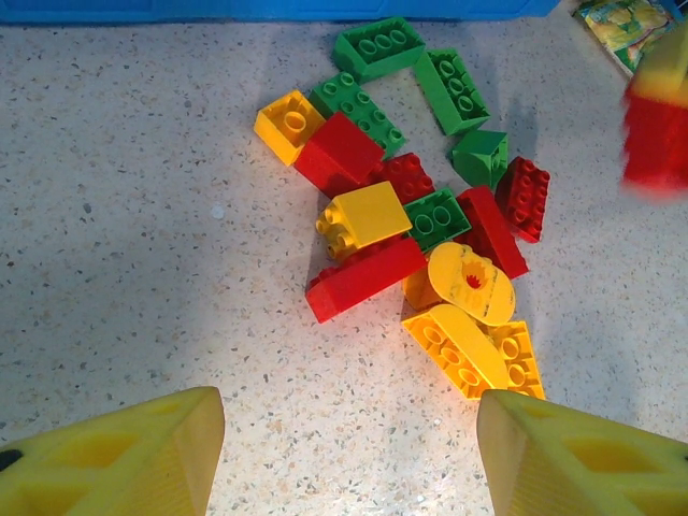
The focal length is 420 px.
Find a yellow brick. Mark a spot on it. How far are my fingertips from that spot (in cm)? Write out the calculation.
Where the fingertips would meet: at (349, 411), depth ≈ 9.3 cm
Yellow brick: at (361, 217), depth ≈ 23.1 cm
Forward = object depth - fingertip depth = 23.1 - 9.3 = 13.8 cm
Right of the fingertips ≈ 0.8 cm
Down from the fingertips ≈ -5.6 cm
Total distance = √(forward² + right² + down²) = √(13.8² + 0.8² + (-5.6)²) = 14.9 cm
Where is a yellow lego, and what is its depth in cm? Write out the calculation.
Position in the image: (285, 124)
Opposite edges: (268, 144), (311, 105)
Apparent size = √((311 - 268)² + (144 - 105)²) = 58 px
Real size ≈ 3.5 cm
Distance from the camera = focal length · real size / apparent size = 420 · 3.5 / 58 = 25.3 cm
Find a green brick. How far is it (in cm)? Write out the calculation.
Position in the image: (457, 104)
Opposite edges: (430, 50), (469, 129)
Apparent size = √((469 - 430)² + (129 - 50)²) = 88 px
Real size ≈ 6.8 cm
Distance from the camera = focal length · real size / apparent size = 420 · 6.8 / 88 = 32.5 cm
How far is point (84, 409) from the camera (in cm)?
18.3
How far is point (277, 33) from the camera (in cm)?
29.2
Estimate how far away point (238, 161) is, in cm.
24.9
